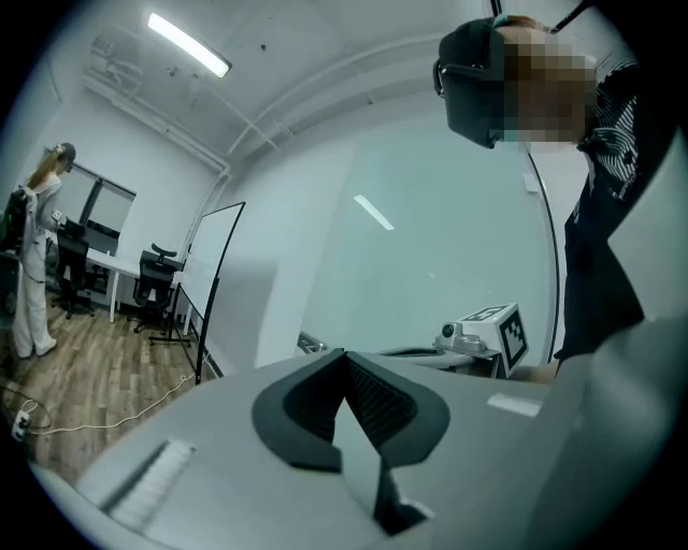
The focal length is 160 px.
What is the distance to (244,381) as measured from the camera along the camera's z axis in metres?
0.062

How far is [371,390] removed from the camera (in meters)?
0.072

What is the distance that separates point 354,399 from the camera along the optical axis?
8.8 cm

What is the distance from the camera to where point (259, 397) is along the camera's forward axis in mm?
53

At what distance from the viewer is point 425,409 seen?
46 mm

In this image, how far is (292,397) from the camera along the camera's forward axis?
0.059 m

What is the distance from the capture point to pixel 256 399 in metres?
0.052

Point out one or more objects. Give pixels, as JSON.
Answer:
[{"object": "person", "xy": [38, 258]}, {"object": "black stand", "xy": [202, 346]}, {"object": "large pale whiteboard panel", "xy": [452, 236]}]

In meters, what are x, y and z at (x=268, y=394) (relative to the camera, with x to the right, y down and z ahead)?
(-0.031, 0.050, 0.055)

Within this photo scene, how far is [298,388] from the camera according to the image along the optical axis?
0.062 m
